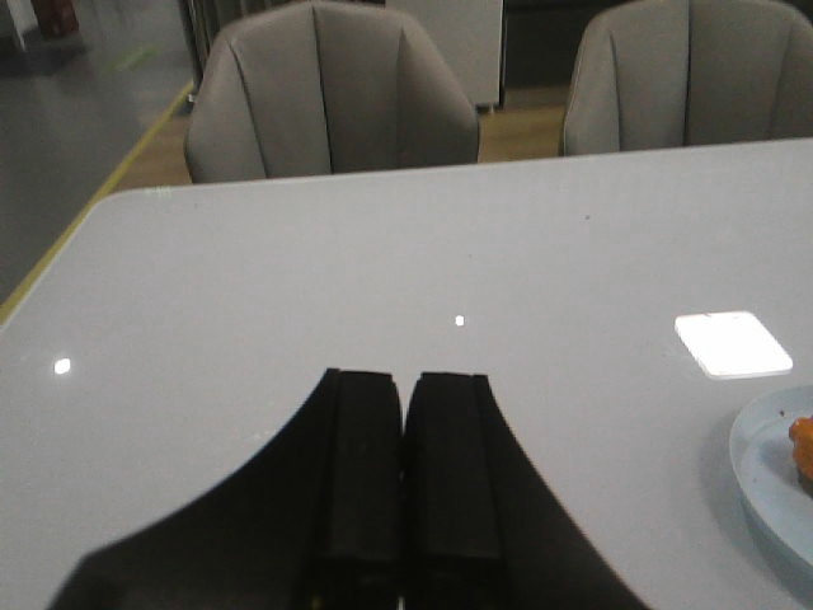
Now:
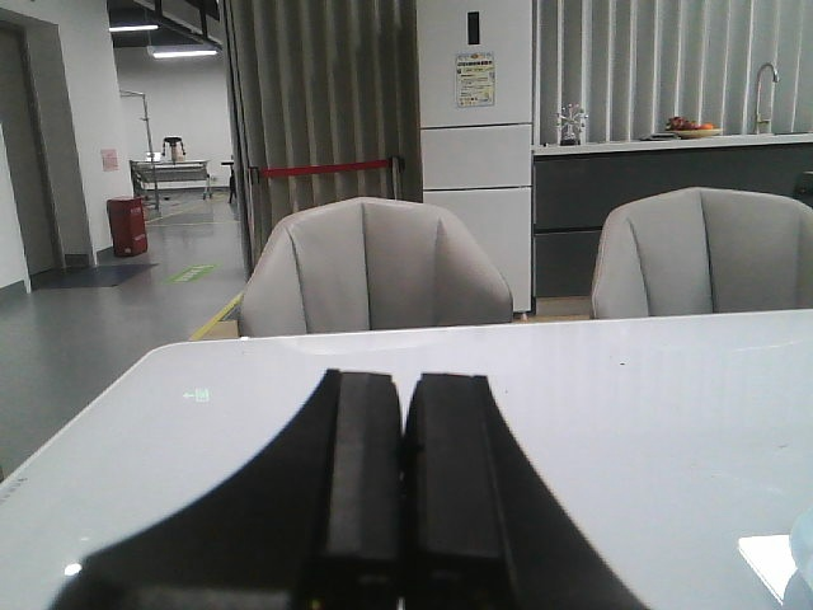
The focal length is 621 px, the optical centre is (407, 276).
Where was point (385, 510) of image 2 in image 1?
on the gripper
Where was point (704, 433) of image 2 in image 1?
[660, 304]
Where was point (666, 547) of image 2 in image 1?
[612, 438]
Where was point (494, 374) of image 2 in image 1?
[458, 232]
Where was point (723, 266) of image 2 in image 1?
[702, 84]
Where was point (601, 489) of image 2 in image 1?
[557, 374]
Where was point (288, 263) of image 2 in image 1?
[235, 87]
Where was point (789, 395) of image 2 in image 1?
[747, 254]
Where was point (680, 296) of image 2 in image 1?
[653, 119]
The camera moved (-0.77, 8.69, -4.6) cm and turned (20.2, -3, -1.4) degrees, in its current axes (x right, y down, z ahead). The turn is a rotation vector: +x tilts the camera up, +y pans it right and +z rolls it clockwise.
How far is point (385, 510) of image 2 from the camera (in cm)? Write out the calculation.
In image 1: it moves with the camera, so can't triangulate
Depth by eye ≈ 8.0 cm
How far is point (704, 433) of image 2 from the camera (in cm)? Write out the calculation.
In image 1: (660, 304)
Lens distortion: small
With the camera's turn undone = (660, 304) rotated by (-20.2, 3, 1.4) degrees = (719, 548)
Shift in y = 548 − 433 = 115 px
Pixels from centre = 548 − 276 = 272 px
Depth = (focal length × move down − pixels from centre × move ahead) / shift = (621 × 8.69 − 272 × (-4.6)) / 115 = (5396.49 − (-1251.2)) / 115 = 6647.69 / 115 = 57.8 cm
